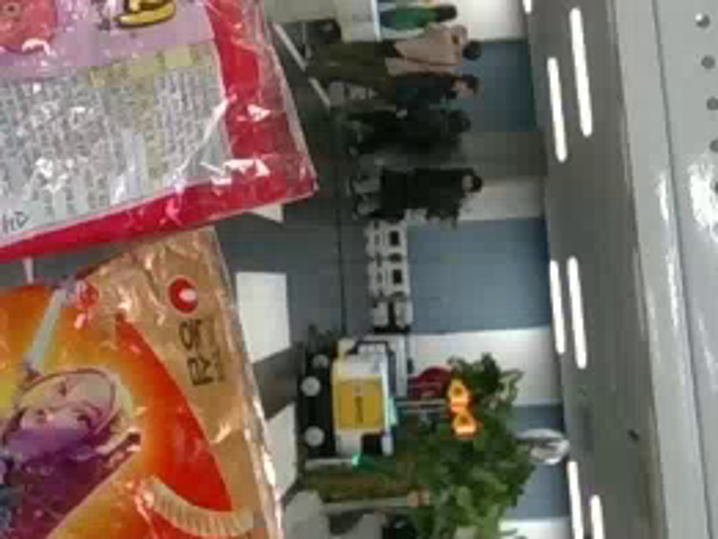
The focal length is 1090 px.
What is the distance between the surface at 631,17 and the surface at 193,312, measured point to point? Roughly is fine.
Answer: 20 cm
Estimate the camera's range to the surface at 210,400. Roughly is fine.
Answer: 42 cm
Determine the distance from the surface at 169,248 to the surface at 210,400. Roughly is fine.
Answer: 6 cm
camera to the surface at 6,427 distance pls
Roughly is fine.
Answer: 39 cm
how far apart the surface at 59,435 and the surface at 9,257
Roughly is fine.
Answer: 7 cm
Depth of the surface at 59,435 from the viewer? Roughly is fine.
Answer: 40 cm
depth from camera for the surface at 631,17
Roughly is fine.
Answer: 42 cm
